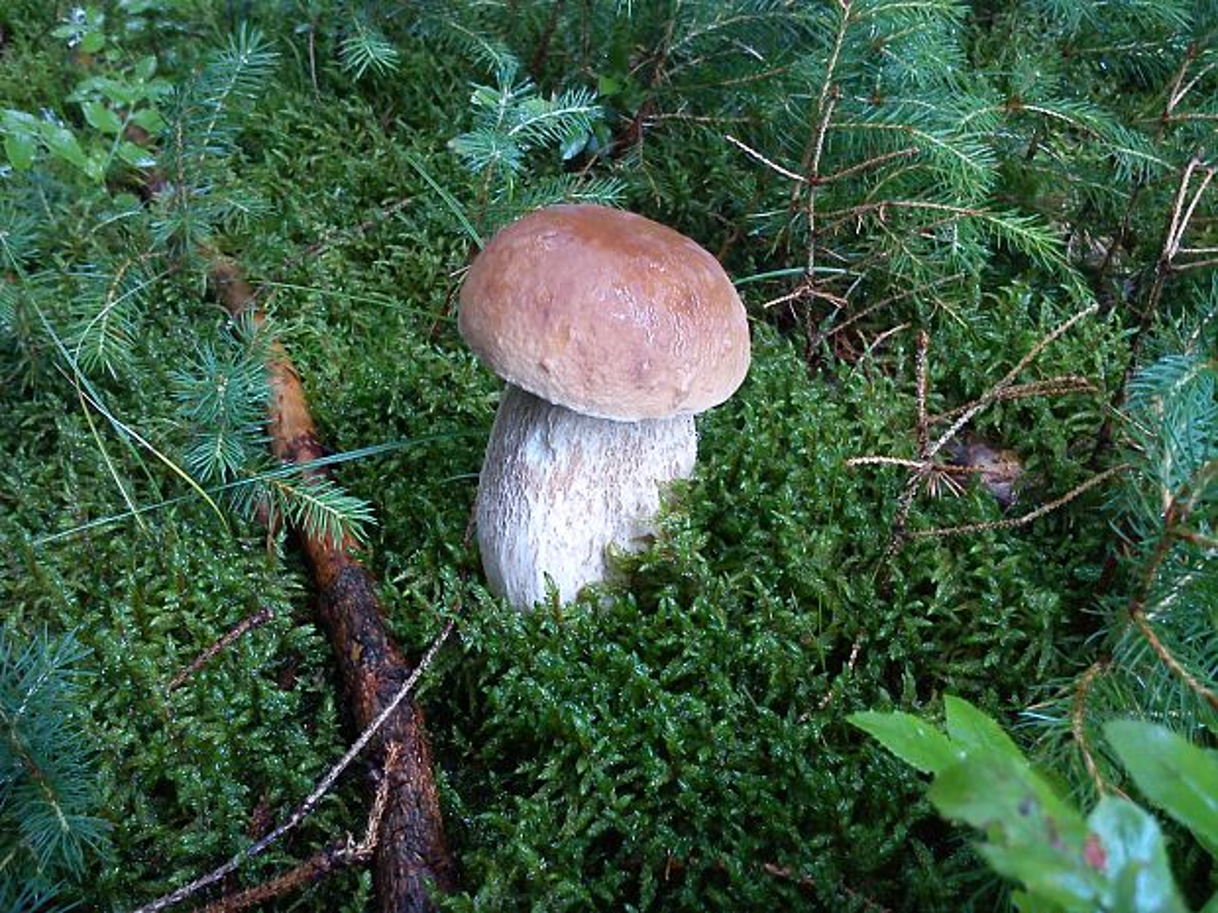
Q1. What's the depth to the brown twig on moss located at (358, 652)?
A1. 365 millimetres

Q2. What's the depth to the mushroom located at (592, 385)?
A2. 321 millimetres

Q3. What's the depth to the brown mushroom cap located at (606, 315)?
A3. 320 millimetres

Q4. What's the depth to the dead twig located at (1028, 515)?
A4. 356 millimetres

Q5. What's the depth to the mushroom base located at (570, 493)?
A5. 369 millimetres

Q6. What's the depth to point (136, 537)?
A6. 397 millimetres

